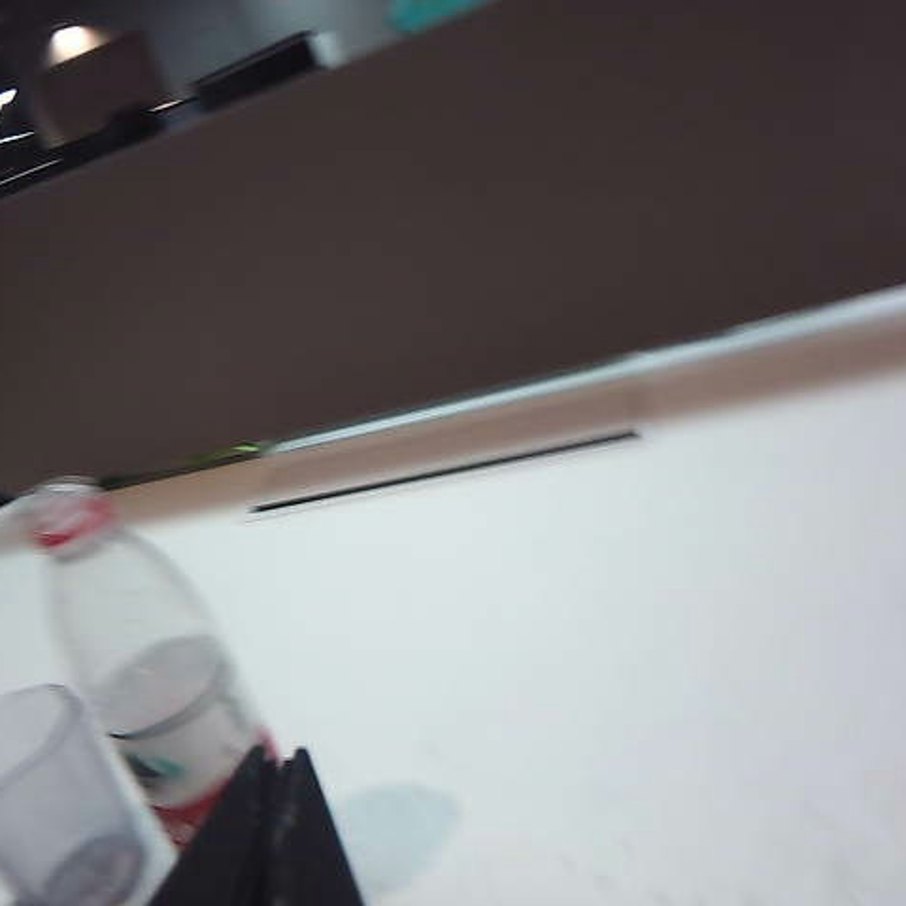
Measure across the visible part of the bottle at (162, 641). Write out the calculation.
True size ≈ 5.9 cm
Edges: (78, 683), (209, 618)
Apparent size = √((209 - 78)² + (683 - 618)²) = 146 px
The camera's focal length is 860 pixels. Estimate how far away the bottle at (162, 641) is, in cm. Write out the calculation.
Depth = focal length · true size / apparent size = 860 · 5.9 / 146 = 34.8 cm
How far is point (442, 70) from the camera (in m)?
0.716
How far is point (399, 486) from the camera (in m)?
0.785
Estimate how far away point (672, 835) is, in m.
0.379
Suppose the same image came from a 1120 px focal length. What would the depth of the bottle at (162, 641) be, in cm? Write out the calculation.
Depth = focal length · true size / apparent size = 1120 · 5.9 / 146 = 45.3 cm
